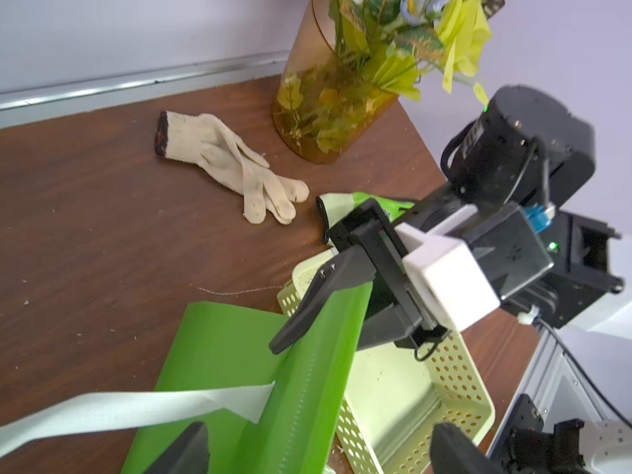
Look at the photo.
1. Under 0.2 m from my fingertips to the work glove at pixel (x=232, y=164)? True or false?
false
